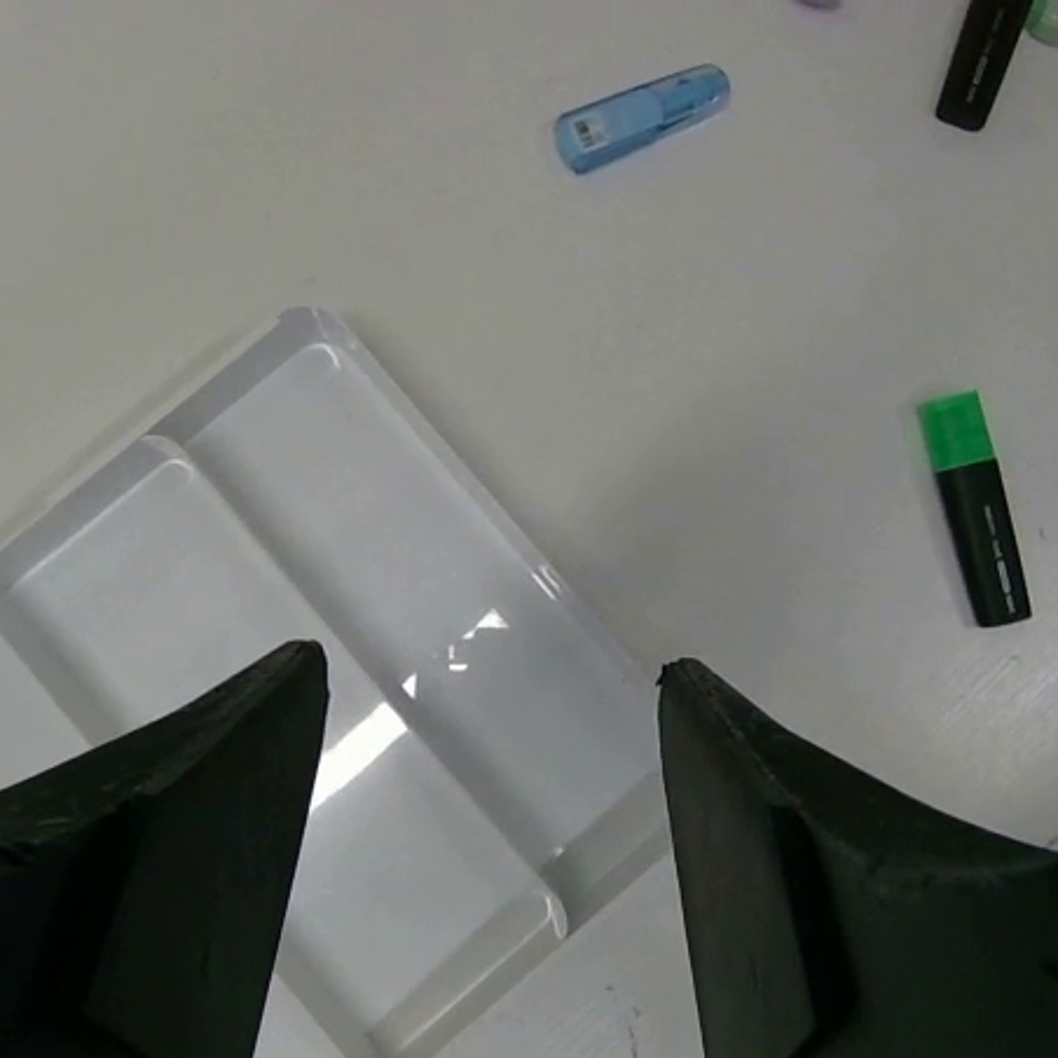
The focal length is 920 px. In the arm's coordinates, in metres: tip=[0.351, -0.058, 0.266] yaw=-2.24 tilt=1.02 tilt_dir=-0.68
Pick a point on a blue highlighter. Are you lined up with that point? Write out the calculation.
Blue highlighter: pixel (626, 122)
Spot straight below the gripper: (495, 686)
Gap right in the picture ≈ 0.055 m
Gap up in the picture ≈ 0.253 m
Picture right, in the arm's axes = (cos(yaw), sin(yaw)) = (cos(-2.24), sin(-2.24)) = (-0.620, -0.784)
Picture up, in the arm's axes = (-sin(yaw), cos(yaw)) = (0.784, -0.620)
Move = gap right × picture right + gap up × picture up = 0.055 × (-0.620, -0.784) + 0.253 × (0.784, -0.620) = (0.164, -0.200) m
New position = tip + move = (0.351, -0.058) + (0.164, -0.200) = (0.515, -0.258) m
Length of the move = √(0.164² + (-0.200)²) = 0.259 m
Lined up (within 0.02 m)? 0.259 ≥ 0.02, so no
